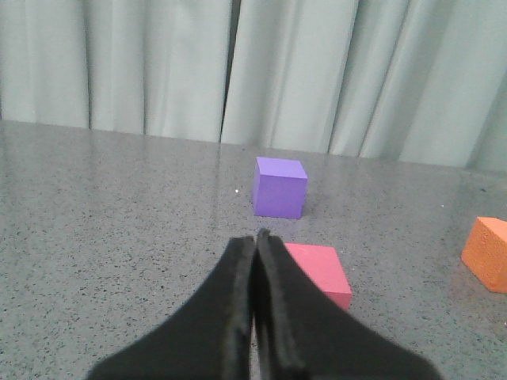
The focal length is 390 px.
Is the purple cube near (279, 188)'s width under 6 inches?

yes

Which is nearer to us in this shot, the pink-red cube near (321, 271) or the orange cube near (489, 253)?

pink-red cube

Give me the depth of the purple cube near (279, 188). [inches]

19.4

